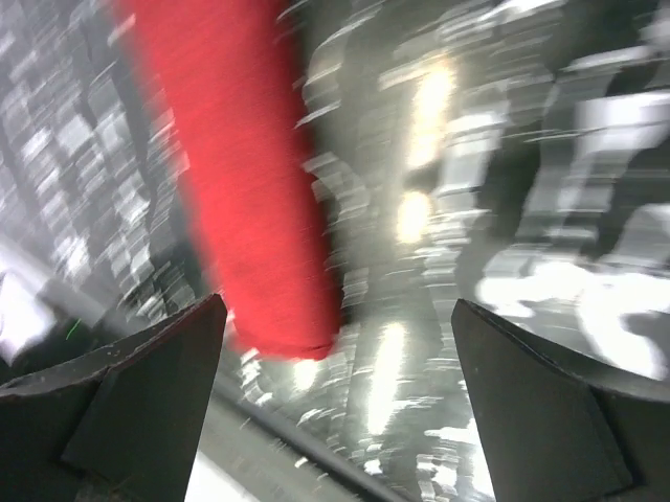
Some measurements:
Prompt: the camera and point x=568, y=229 less than 30 cm apart?
Response: Yes

Prompt: How far is point x=408, y=355 located from point x=438, y=383 (centimetres)?
Response: 2.1 cm

Prompt: Work out how far point x=408, y=355 is from the camera's viewpoint. I need it in centimetres.
Response: 22.4 cm

Prompt: Would you say point x=537, y=298 lies more than 25 cm from where the camera is?
Response: No

Prompt: Along the viewing direction, how far away is point x=220, y=448 (centimetres)?
Response: 40.7 cm

Prompt: If I'm looking through this camera, how far away is point x=427, y=110 (centimetres)?
Response: 16.5 cm

Prompt: Give me the range from the camera to point x=438, y=383. I need it in centimetres.
Response: 22.0 cm

